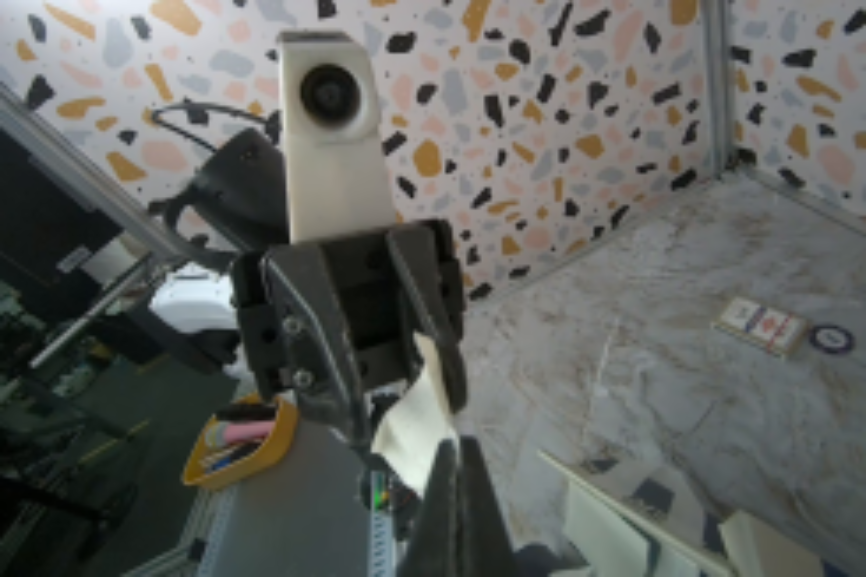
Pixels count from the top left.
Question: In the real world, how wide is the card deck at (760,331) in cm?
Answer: ~5.9 cm

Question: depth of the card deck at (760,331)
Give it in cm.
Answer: ~48.0 cm

